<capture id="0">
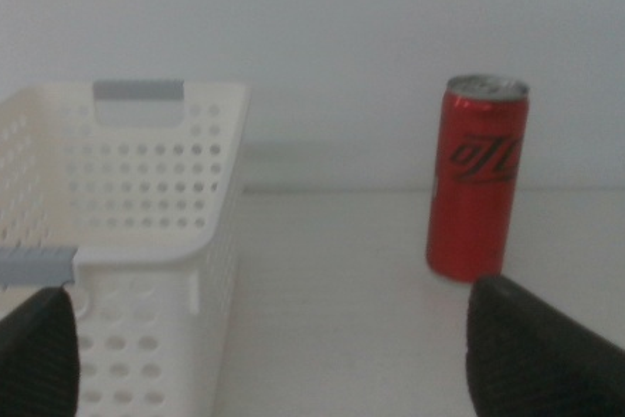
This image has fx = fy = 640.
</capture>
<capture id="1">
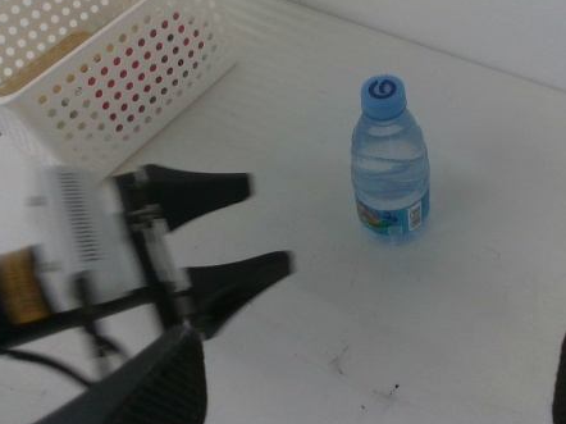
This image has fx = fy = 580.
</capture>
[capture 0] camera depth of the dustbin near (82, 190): 55 cm
